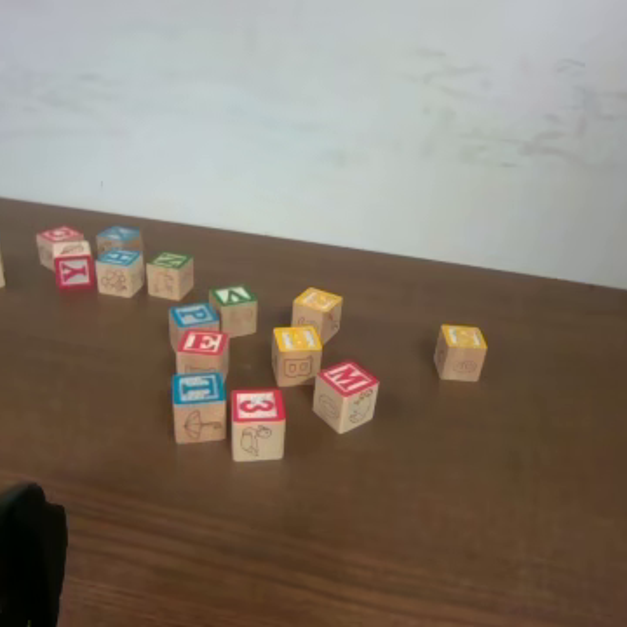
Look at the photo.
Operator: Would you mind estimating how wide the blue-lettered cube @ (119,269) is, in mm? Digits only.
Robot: 39
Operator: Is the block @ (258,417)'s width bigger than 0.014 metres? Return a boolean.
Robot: true
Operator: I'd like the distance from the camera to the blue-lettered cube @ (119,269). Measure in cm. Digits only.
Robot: 48.0
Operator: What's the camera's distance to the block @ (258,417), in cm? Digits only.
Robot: 32.8
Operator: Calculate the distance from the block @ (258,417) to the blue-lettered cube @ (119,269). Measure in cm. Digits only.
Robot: 22.7
